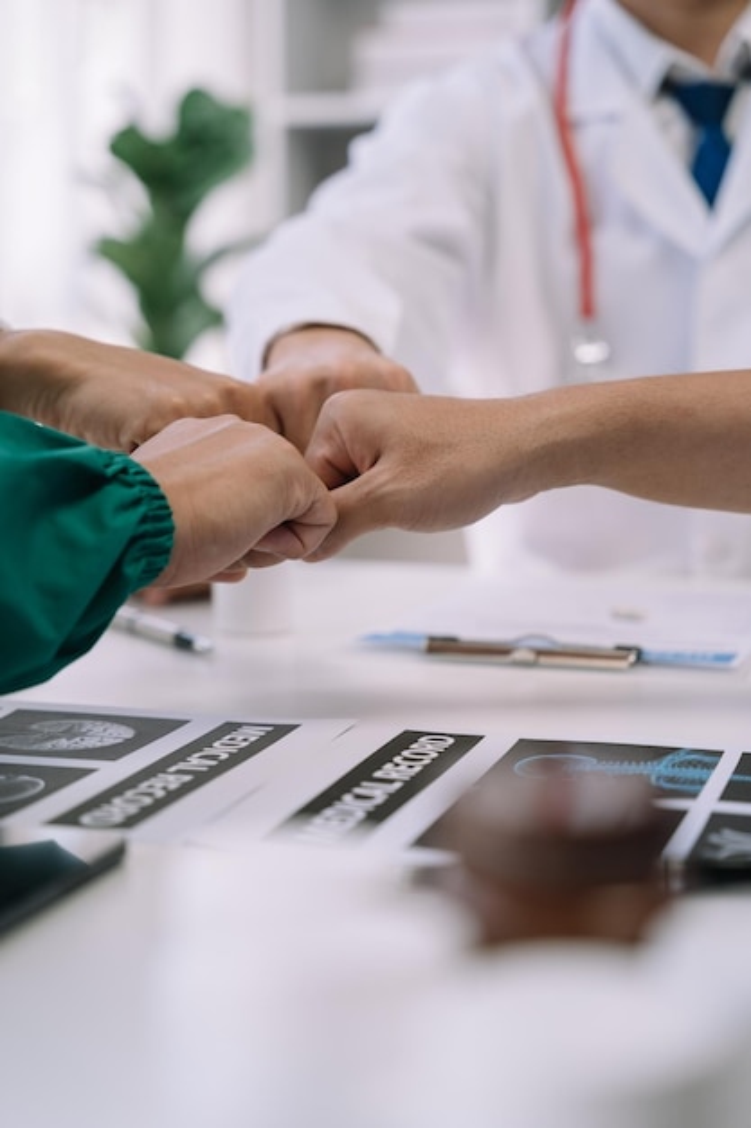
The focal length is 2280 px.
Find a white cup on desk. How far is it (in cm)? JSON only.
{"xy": [254, 602], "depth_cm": 182.5}
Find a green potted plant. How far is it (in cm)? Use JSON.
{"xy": [173, 213], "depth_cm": 312.5}
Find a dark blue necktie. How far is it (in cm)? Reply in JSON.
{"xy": [708, 128], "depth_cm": 233.6}
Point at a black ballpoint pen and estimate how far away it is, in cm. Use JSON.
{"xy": [161, 629], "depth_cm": 180.0}
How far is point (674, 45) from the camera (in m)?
2.38
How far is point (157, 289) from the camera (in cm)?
311.3
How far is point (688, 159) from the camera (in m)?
2.34
